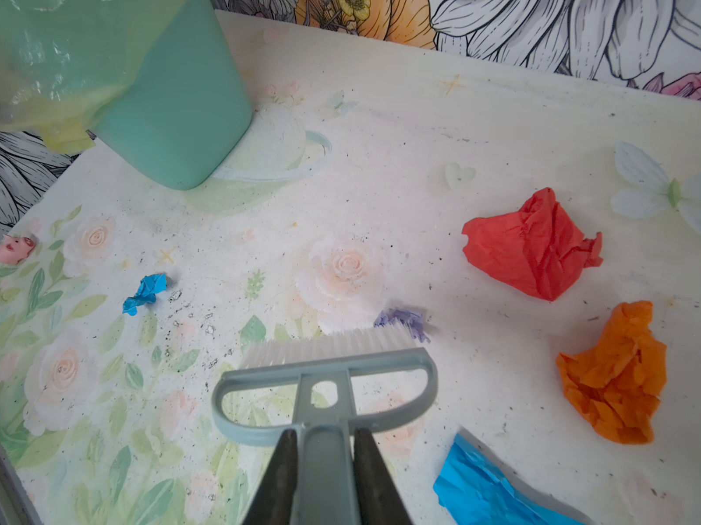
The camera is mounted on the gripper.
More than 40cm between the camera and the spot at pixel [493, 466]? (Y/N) N
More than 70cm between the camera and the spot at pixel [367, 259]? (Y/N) N
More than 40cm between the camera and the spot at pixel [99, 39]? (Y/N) N
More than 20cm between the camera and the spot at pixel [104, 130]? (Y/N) Y
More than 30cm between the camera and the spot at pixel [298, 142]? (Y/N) Y
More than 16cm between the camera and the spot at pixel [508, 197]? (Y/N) Y
